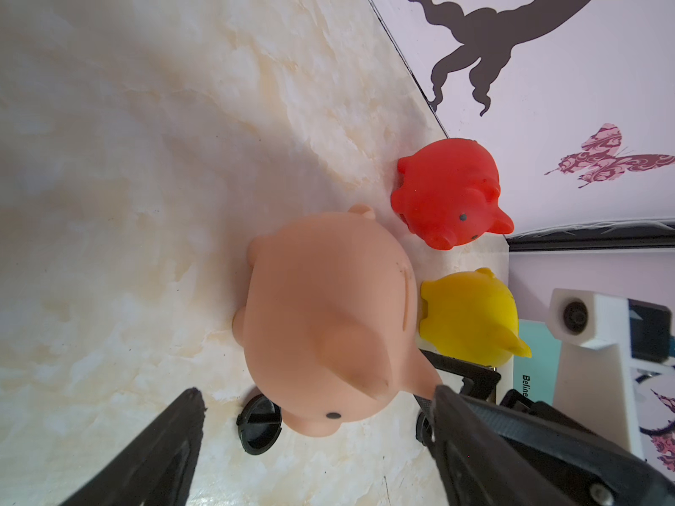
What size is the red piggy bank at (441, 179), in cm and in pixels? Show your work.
True span ≈ 11.0 cm
Edges: (431, 143), (461, 244)
Apparent span = √((461 − 431)² + (244 − 143)²) = 105 px
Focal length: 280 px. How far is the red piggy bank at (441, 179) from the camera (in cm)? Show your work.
Distance = focal length × true span ÷ apparent span = 280 × 11.0 ÷ 105 = 29.3 cm
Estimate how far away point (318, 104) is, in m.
0.258
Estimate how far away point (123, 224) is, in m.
0.147
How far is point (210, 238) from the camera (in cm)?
18.0
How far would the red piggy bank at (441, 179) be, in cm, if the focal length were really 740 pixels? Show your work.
Distance = focal length × true span ÷ apparent span = 740 × 11.0 ÷ 105 = 77.5 cm
